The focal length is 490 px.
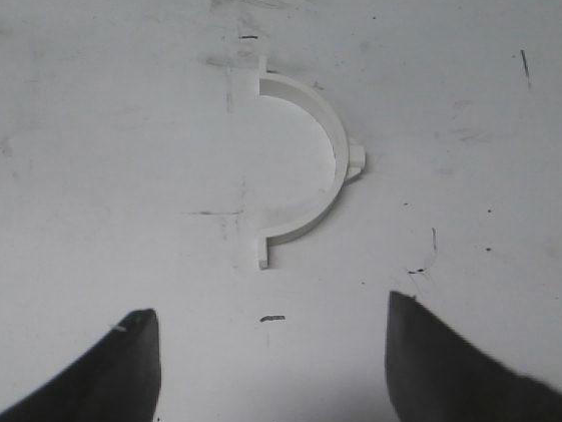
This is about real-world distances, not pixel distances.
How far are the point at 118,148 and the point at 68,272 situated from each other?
0.09 m

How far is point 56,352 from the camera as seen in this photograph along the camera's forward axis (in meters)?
0.30

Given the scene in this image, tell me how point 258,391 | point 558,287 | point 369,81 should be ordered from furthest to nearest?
1. point 369,81
2. point 558,287
3. point 258,391

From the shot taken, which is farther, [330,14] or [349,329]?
[330,14]

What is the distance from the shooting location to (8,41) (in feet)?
1.23

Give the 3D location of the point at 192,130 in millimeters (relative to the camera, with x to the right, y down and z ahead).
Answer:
(-64, -58, 355)

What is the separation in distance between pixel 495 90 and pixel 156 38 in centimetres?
26.0

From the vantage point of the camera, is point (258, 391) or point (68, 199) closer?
point (258, 391)

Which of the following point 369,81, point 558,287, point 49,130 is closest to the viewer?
point 558,287

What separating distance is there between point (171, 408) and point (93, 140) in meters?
0.19

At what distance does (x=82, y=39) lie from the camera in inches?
14.86

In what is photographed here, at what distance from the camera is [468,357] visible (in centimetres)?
8.8

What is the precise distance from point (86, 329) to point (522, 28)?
0.39m

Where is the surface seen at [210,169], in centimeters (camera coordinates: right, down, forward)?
(-4.9, -2.9, 34.5)

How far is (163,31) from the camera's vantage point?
1.258 ft

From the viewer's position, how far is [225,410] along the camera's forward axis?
292 mm

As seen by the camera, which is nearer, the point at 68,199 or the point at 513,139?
the point at 68,199

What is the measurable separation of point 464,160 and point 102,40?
0.28 m

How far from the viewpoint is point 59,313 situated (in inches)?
12.09

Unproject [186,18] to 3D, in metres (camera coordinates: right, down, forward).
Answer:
(-0.074, -0.152, 0.388)

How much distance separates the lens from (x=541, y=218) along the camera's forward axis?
0.34 metres

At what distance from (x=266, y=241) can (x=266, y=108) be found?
0.347ft

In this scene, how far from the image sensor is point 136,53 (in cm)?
37.5
